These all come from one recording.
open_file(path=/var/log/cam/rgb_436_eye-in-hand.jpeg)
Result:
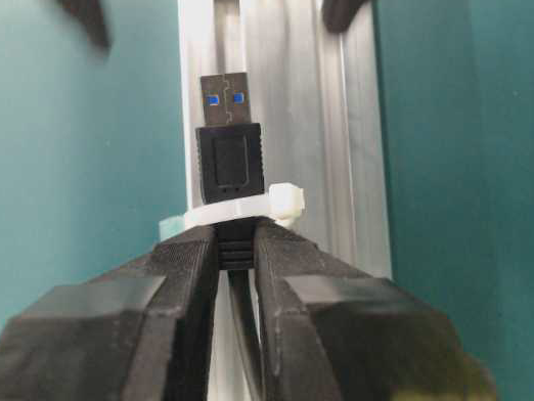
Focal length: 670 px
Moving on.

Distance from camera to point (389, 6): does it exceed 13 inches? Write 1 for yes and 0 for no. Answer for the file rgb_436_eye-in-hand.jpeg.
0

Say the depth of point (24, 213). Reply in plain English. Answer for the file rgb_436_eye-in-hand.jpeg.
From the lens, point (24, 213) is about 8.6 inches away.

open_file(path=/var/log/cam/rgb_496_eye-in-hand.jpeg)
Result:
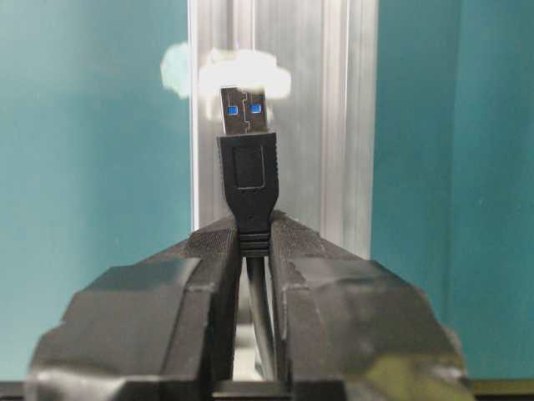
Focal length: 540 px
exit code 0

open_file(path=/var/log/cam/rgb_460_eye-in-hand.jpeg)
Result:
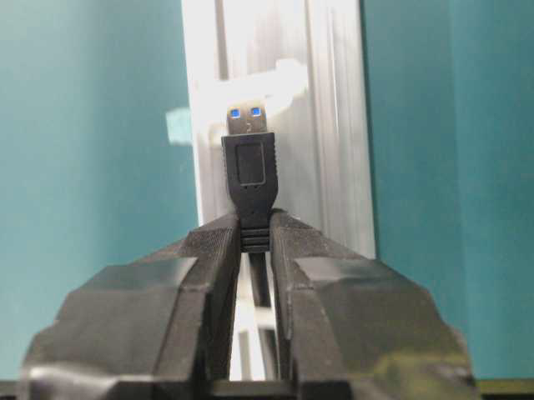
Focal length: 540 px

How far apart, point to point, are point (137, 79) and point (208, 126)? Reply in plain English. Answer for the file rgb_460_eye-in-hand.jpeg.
In the real scene, point (137, 79) and point (208, 126) are separated by 1.5 inches, point to point.

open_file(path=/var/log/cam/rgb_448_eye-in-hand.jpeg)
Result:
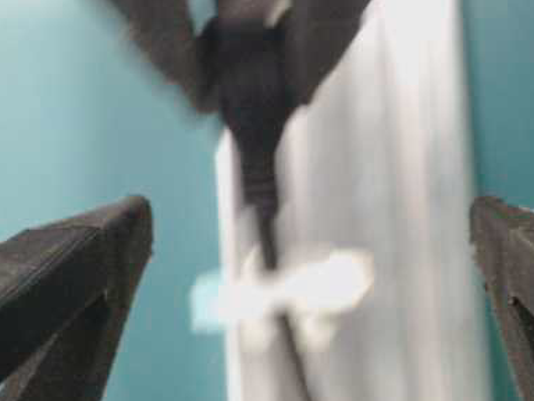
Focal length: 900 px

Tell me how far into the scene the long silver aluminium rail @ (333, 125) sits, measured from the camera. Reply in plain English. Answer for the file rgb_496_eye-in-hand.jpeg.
The distance from the camera to the long silver aluminium rail @ (333, 125) is 7.3 inches.

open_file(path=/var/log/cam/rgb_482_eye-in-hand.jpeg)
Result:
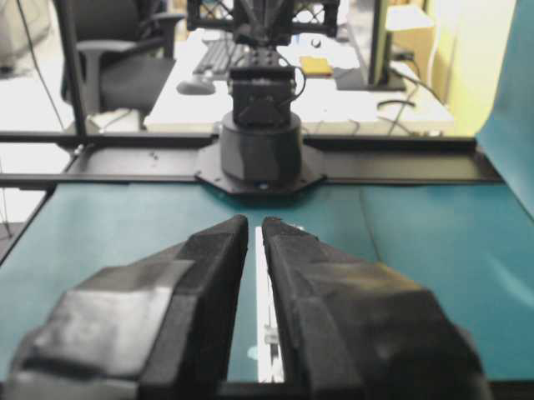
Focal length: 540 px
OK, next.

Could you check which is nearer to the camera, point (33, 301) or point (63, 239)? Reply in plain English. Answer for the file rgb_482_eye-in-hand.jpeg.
Comparing how far point (33, 301) and point (63, 239) are from the camera, the nearer is point (33, 301).

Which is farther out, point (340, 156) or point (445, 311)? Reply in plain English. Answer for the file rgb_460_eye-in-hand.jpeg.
Between point (340, 156) and point (445, 311), the greater distance from the camera belongs to point (445, 311).

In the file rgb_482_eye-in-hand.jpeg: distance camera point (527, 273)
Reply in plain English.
From the look of it, point (527, 273) is 25.3 inches from the camera.

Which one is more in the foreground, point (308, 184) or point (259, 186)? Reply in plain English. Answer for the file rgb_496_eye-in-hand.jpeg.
Looking at point (308, 184) and point (259, 186), what sits nearer the lens is point (259, 186).

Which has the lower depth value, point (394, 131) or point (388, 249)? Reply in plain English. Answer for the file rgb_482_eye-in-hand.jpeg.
Between point (394, 131) and point (388, 249), the one more in the foreground is point (388, 249).

